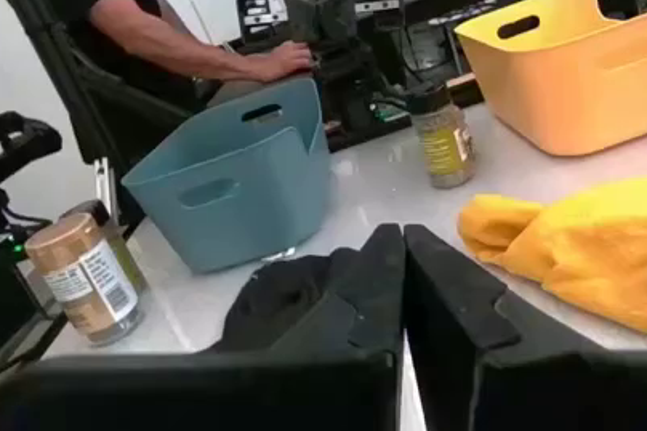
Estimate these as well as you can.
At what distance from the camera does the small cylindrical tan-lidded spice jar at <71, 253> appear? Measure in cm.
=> 45.6 centimeters
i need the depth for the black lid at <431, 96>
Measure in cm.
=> 51.8 centimeters
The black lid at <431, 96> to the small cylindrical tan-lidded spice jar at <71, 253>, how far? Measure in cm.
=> 36.3 centimeters
